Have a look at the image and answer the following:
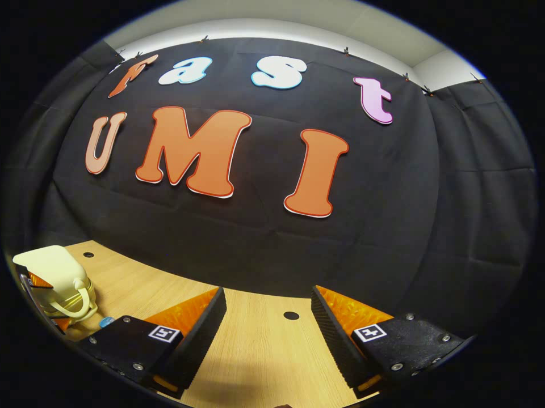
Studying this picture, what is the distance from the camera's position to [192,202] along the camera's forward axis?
0.516 metres

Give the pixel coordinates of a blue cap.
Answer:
[105, 321]

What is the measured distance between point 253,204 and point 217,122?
309mm

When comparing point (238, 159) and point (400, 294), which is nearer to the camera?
point (238, 159)

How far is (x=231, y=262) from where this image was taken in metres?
0.568

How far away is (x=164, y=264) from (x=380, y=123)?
3.270 feet

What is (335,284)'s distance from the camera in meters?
0.597

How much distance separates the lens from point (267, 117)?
51.0 cm

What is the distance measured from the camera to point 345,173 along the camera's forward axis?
1.774 feet

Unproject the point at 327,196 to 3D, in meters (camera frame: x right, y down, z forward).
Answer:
(0.169, -0.025, 0.543)

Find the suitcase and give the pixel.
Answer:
(57, 272)

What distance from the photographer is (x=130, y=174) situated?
486mm

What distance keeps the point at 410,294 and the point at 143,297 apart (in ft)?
3.548

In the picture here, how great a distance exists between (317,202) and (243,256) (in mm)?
304

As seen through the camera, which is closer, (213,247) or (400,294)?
(213,247)

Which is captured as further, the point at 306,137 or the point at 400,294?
the point at 400,294

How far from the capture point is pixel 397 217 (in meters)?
0.567

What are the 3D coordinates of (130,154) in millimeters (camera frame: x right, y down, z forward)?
(-495, -202, 479)

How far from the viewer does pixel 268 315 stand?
0.484 meters
